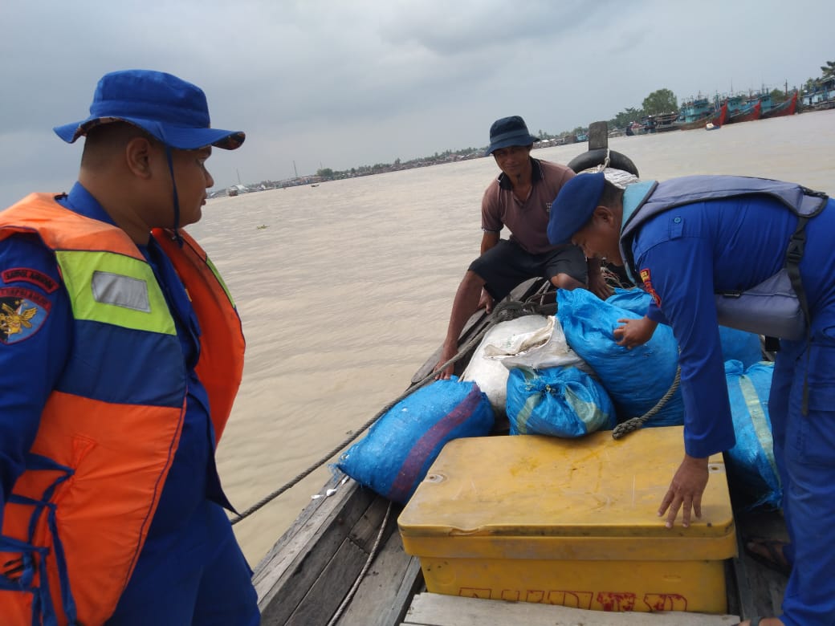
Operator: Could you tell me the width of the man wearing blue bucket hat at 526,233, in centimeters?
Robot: 53 centimeters
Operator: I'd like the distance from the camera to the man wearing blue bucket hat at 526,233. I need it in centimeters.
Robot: 298 centimeters
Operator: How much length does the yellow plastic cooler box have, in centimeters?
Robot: 71 centimeters
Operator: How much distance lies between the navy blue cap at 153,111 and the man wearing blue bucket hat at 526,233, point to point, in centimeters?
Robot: 204 centimeters
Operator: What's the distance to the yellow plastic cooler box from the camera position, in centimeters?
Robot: 140 centimeters
